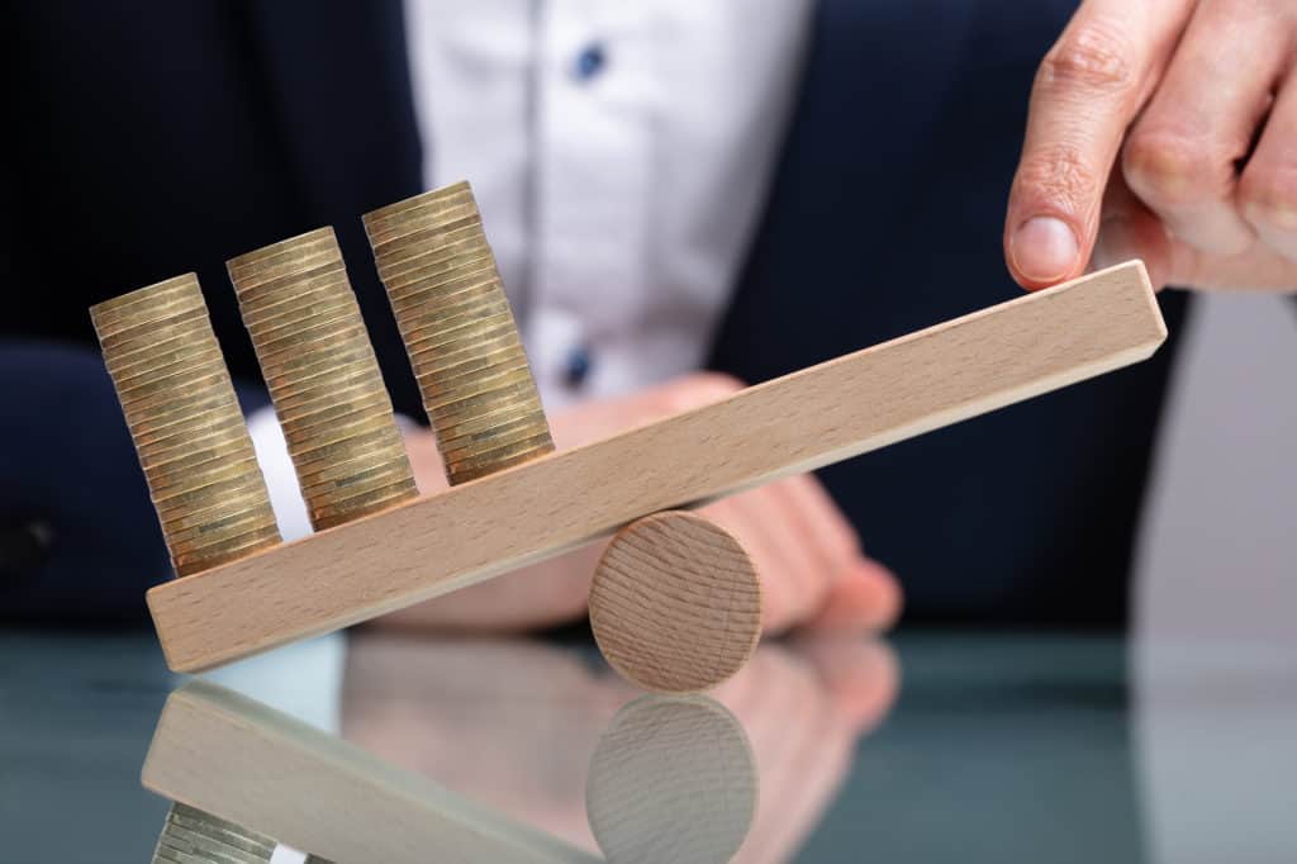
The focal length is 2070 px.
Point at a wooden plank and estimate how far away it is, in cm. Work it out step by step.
Position in the image: (661, 465)
Endpoints: (164, 636), (1151, 302)
Size in pixels = √((1151 − 164)² + (636 − 302)²) = 1042 px
Actual size ≈ 20.3 cm
Distance from the camera = focal length × actual size ÷ size in pixels = 2070 × 20.3 ÷ 1042 = 40.3 cm
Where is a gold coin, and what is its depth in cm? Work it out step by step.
Position in the image: (457, 332)
Endpoints: (407, 346), (512, 318)
Size in pixels = √((512 − 407)² + (346 − 318)²) = 109 px
Actual size ≈ 2.2 cm
Distance from the camera = focal length × actual size ÷ size in pixels = 2070 × 2.2 ÷ 109 = 41.8 cm
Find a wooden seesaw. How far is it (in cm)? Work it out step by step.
Position in the image: (511, 455)
Endpoints: (146, 471), (1149, 355)
Size in pixels = √((1149 − 146)² + (471 − 355)²) = 1010 px
Actual size ≈ 19.9 cm
Distance from the camera = focal length × actual size ÷ size in pixels = 2070 × 19.9 ÷ 1010 = 40.8 cm
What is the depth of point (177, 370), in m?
0.409
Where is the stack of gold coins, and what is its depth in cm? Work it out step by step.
Position in the image: (457, 331)
Endpoints: (414, 199), (504, 466)
Size in pixels = √((504 − 414)² + (466 − 199)²) = 282 px
Actual size ≈ 5.6 cm
Distance from the camera = focal length × actual size ÷ size in pixels = 2070 × 5.6 ÷ 282 = 41.1 cm
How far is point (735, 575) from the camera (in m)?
0.404
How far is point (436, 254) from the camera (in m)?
0.407
